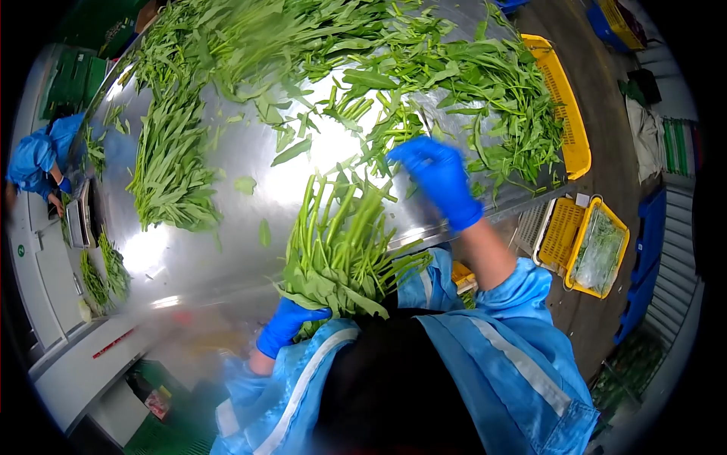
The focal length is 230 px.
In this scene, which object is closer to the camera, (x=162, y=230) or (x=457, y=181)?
(x=457, y=181)

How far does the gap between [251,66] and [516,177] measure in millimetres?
674

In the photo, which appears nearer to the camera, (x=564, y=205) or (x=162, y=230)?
(x=162, y=230)

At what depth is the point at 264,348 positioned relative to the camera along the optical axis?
1.053 ft

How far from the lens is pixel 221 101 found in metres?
0.459

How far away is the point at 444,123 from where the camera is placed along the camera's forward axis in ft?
1.462

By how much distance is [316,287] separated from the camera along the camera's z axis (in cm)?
29.8

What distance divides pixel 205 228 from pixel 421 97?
2.002 ft

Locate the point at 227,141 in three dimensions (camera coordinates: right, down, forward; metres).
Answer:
(-0.310, -0.197, 0.482)

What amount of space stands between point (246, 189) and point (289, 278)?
0.924 feet

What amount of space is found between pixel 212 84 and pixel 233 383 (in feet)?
2.219

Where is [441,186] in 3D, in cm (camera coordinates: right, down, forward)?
(10.9, -4.6, 27.9)

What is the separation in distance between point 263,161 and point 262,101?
0.143 metres

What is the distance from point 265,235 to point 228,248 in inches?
4.78

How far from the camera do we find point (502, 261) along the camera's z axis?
26.9 centimetres

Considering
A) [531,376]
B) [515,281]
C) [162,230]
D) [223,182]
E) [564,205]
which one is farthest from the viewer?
[564,205]

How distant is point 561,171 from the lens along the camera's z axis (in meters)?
0.433

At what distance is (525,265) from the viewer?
0.895ft

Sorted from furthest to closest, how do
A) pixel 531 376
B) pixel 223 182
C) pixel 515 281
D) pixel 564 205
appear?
pixel 564 205 → pixel 223 182 → pixel 515 281 → pixel 531 376

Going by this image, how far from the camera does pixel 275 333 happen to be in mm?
317

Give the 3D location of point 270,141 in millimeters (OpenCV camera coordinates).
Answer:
(-187, -177, 470)

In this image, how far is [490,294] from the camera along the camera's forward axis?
28.3 centimetres

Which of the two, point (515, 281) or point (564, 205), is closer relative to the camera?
point (515, 281)
